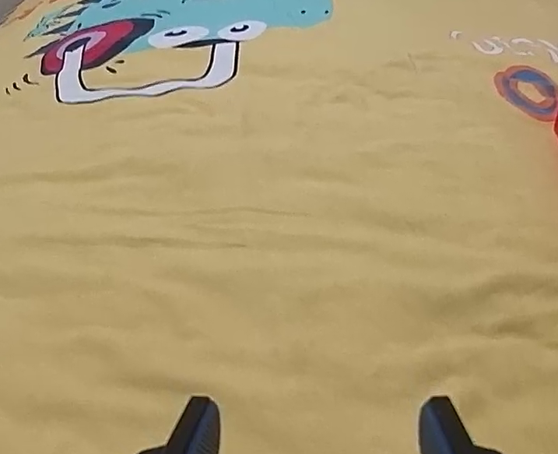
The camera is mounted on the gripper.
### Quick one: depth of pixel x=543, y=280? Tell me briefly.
It's roughly 275 mm from the lens.

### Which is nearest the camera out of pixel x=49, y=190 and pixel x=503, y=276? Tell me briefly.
Pixel x=503, y=276 is nearer the lens.

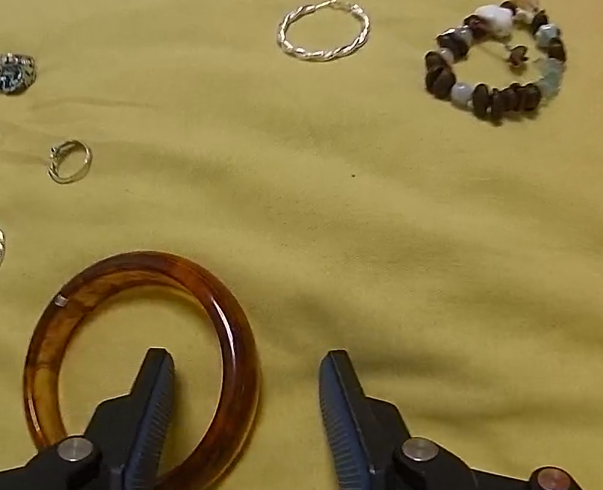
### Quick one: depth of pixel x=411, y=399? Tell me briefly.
It's roughly 109 mm from the lens.

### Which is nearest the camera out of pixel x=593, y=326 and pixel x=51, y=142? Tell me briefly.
Pixel x=593, y=326 is nearer the lens.

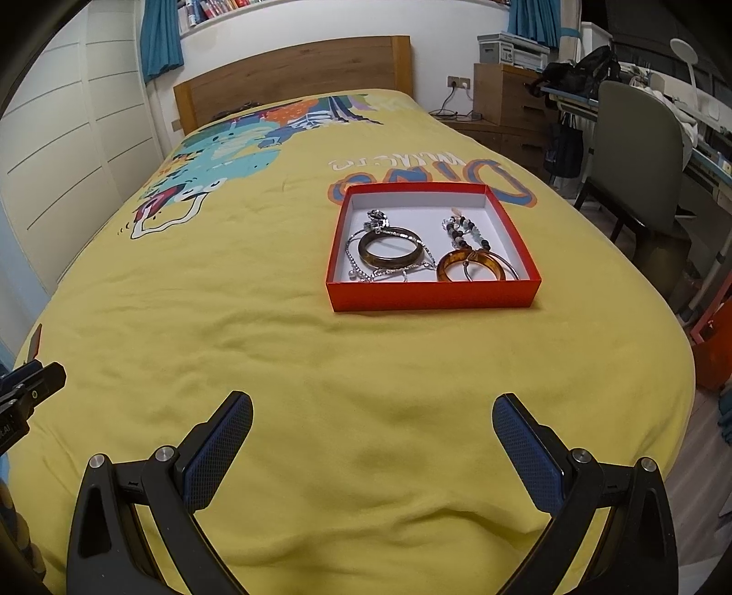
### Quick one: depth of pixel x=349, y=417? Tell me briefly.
It's roughly 192 mm from the lens.

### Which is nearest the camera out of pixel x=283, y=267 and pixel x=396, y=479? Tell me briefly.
Pixel x=396, y=479 is nearer the lens.

